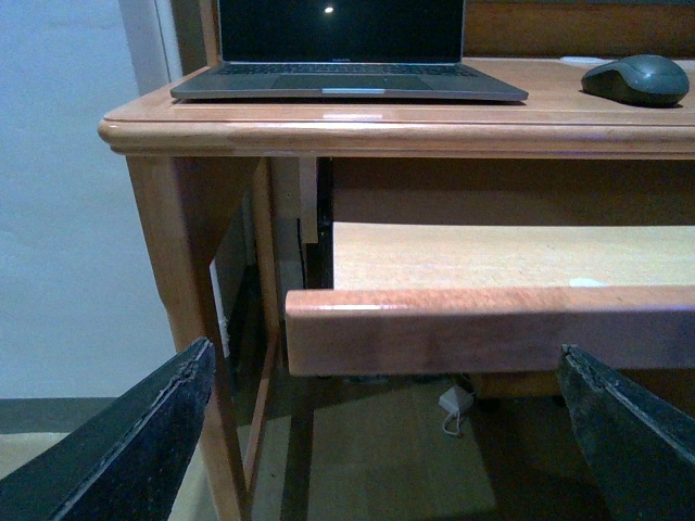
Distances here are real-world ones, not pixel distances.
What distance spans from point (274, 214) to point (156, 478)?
836 mm

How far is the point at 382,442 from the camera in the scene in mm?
938

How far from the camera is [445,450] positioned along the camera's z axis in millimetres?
924

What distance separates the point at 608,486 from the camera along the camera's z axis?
0.084 metres

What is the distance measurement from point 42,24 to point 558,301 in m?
0.638

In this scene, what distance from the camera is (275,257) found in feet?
3.067

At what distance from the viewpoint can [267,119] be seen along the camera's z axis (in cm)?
29.3

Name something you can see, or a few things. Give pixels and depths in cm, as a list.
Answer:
- desk leg [186, 272]: 36.4 cm
- pull-out shelf [489, 327]: 21.0 cm

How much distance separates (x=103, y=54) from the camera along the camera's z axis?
1.766ft

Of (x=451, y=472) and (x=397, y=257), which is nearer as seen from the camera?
(x=397, y=257)

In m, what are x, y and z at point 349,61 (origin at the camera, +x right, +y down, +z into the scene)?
(0.002, -0.243, 0.510)

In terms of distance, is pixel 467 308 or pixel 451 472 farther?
pixel 451 472

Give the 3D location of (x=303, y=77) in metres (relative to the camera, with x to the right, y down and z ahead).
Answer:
(-0.039, -0.170, 0.388)

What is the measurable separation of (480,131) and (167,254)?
25.9cm

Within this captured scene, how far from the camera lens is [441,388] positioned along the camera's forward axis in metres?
1.075

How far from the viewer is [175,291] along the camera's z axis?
37.4 cm

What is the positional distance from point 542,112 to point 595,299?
180mm

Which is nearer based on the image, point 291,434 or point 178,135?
point 178,135
